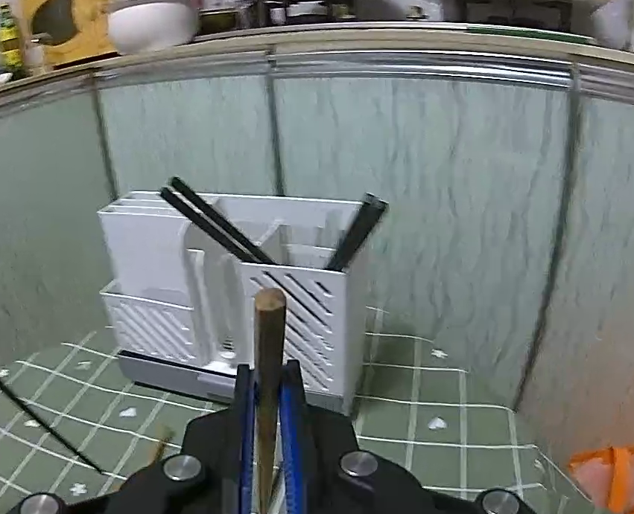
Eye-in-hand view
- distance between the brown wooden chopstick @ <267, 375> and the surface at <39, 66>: 1.34 metres
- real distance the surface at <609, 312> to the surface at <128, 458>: 0.63 metres
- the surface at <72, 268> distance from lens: 0.91 metres
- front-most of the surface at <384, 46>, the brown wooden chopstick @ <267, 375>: the brown wooden chopstick @ <267, 375>
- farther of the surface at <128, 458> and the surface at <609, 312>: the surface at <609, 312>
